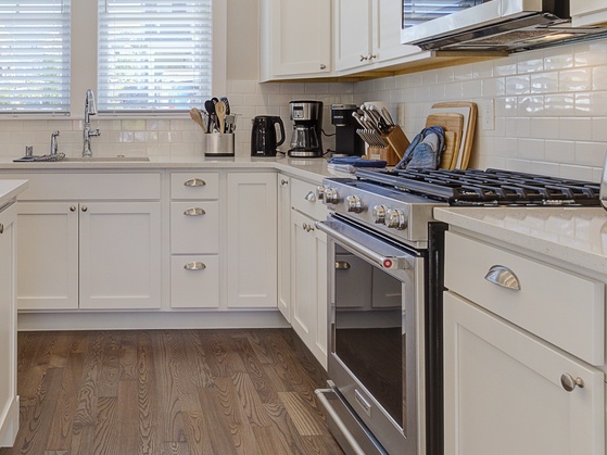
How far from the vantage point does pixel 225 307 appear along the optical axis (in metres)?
3.64

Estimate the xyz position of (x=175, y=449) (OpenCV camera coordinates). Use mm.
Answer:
(-442, 742, 2339)

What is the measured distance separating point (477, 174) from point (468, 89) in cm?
59

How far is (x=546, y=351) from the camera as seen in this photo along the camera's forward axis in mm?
1354

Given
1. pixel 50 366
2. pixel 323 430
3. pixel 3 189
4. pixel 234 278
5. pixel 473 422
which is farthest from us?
pixel 234 278

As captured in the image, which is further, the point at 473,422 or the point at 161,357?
the point at 161,357

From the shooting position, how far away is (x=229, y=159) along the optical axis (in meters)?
3.86

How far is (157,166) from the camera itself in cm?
343

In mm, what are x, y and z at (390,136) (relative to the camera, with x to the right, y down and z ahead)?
(393, -432, 3217)

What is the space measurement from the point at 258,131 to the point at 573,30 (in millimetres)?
2276

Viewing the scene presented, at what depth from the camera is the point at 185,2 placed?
3.96 metres

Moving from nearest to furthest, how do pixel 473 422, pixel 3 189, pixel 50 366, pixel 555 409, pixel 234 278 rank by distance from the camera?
pixel 555 409, pixel 473 422, pixel 3 189, pixel 50 366, pixel 234 278

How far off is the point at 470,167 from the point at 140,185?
1.66m

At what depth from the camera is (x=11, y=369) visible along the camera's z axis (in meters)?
2.22

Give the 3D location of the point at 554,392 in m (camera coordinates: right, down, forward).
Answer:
(0.44, 0.29, 1.35)

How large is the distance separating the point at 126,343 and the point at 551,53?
2.35 meters

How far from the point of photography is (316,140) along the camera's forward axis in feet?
12.4

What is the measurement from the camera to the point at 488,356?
1576 millimetres

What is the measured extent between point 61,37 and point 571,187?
3.08 metres

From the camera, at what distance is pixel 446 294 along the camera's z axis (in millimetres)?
1740

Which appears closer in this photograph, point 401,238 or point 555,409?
point 555,409

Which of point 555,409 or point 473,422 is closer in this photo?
point 555,409

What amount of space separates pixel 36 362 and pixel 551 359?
96.8 inches
